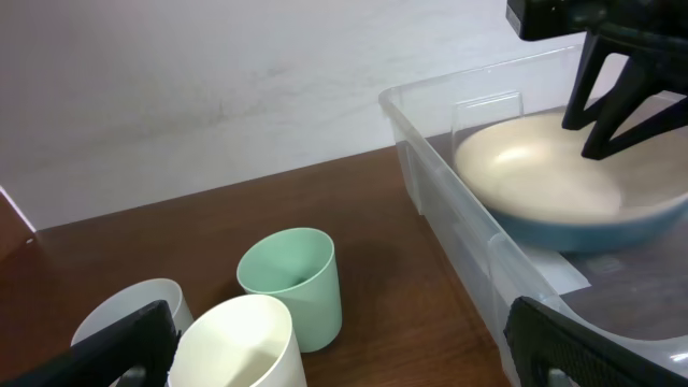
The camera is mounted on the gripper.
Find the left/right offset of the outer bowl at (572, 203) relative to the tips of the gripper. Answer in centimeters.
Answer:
right by 23.1 centimeters
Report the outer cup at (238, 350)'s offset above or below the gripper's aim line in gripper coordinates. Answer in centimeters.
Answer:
down by 14.3 centimeters
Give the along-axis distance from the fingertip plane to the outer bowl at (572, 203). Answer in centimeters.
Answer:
about 24.1 centimeters
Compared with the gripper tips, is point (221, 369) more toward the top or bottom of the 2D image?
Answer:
bottom
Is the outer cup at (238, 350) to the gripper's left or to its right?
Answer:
left
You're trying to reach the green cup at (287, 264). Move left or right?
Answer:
left
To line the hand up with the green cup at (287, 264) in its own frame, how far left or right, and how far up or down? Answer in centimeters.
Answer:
left by 5.2 centimeters and down by 12.6 centimeters
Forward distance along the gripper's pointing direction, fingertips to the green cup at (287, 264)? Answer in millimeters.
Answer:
about 188 millimeters
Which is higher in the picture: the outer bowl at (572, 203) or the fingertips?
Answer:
the outer bowl at (572, 203)
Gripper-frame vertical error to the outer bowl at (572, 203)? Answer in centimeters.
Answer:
down by 9.0 centimeters
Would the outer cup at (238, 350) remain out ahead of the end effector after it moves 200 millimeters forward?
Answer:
no
